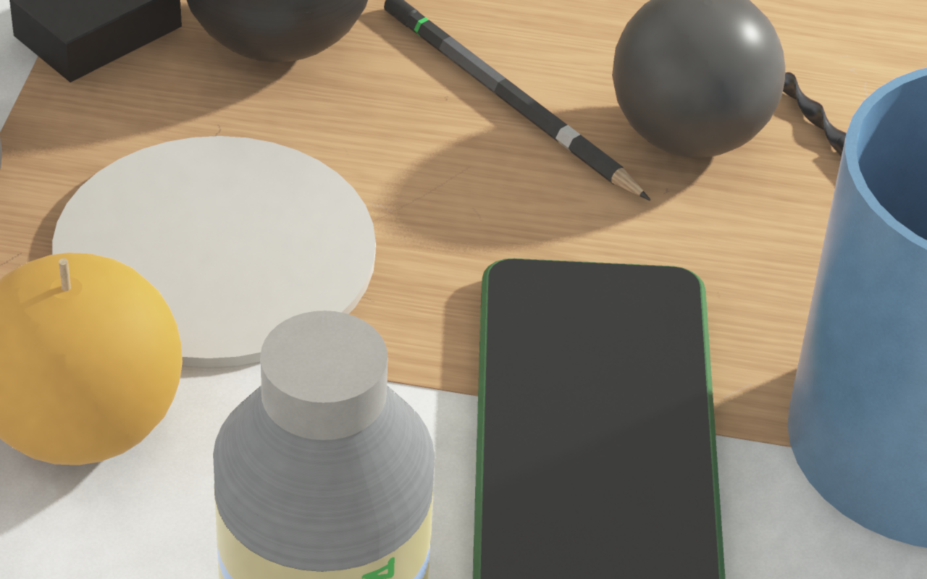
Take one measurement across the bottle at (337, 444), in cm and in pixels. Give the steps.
Real size ≈ 5.3 cm
Opposite edges: (214, 444), (432, 444)
Size in pixels = 432 - 214 = 218 px
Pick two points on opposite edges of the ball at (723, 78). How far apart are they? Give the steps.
Real size ≈ 5.5 cm
Opposite edges: (613, 78), (784, 78)
Size in pixels = 784 - 613 = 171 px
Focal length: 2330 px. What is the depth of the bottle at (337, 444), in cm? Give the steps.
Distance = focal length * real size / size in pixels = 2330 * 5.3 / 218 = 56.6 cm
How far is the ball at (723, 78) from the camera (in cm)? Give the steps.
Distance = focal length * real size / size in pixels = 2330 * 5.5 / 171 = 74.9 cm
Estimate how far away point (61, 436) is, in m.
0.643
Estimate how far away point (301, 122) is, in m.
0.785
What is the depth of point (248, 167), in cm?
76.1
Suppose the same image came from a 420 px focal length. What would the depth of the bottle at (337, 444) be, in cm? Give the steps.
Distance = focal length * real size / size in pixels = 420 * 5.3 / 218 = 10.2 cm
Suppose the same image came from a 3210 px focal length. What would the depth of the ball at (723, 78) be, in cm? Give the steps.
Distance = focal length * real size / size in pixels = 3210 * 5.5 / 171 = 103.2 cm
